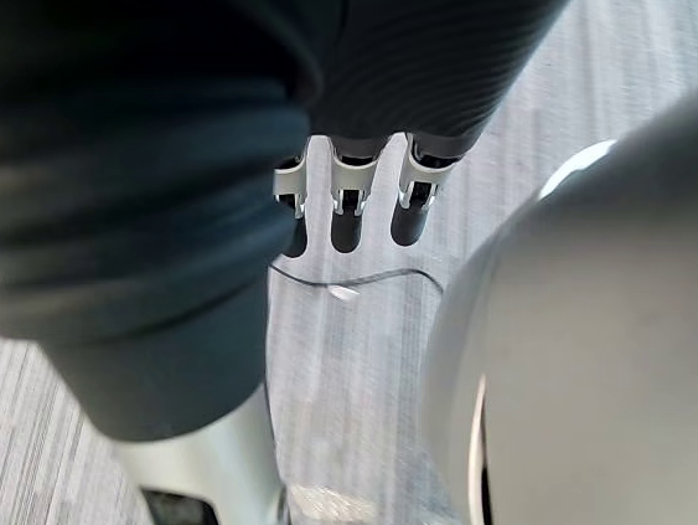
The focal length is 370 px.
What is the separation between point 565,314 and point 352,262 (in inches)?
20.74

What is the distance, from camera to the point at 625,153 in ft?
0.352

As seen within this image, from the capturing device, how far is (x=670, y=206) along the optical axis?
0.094 metres

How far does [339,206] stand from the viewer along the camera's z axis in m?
0.174

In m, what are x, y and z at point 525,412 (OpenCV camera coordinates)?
(0.052, 0.045, 0.114)

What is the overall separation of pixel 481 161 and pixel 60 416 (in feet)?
3.153

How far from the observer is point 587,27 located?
613 mm

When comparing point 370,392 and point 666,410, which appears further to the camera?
point 370,392

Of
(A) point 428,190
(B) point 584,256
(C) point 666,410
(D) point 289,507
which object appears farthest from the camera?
(D) point 289,507

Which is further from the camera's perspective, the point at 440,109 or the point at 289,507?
the point at 289,507

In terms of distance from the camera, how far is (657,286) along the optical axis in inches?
3.55

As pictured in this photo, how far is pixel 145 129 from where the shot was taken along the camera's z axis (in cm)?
4.0

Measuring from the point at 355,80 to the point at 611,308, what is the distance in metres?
0.082

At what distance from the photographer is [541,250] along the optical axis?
11.7 centimetres

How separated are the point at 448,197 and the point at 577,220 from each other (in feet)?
1.686

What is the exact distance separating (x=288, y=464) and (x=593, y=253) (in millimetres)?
585

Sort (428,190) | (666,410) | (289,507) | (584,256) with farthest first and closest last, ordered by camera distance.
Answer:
(289,507) → (428,190) → (584,256) → (666,410)

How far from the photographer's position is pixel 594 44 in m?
0.602

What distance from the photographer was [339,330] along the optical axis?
1.981 feet

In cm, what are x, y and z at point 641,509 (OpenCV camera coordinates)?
(6.5, 5.5, 8.4)

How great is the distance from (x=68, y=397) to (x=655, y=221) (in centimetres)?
98.5

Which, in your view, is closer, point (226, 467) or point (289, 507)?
point (226, 467)

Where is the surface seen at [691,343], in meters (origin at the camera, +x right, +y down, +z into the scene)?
(0.073, 0.017, 0.083)
